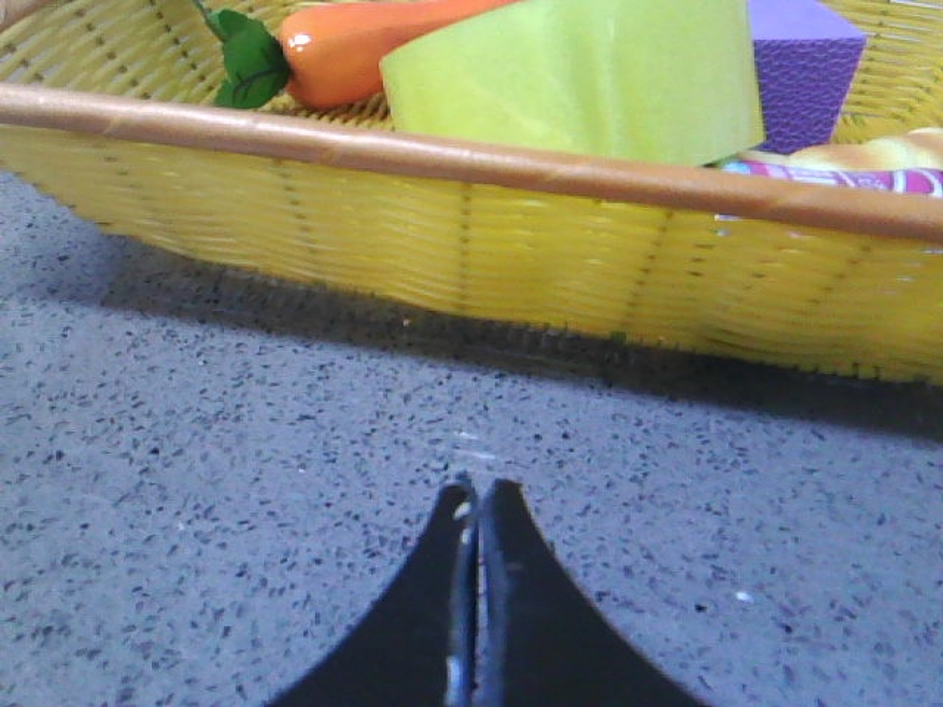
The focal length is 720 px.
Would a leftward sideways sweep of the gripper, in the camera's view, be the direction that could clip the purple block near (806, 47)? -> No
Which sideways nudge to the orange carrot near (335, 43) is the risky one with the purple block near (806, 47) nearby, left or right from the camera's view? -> Right
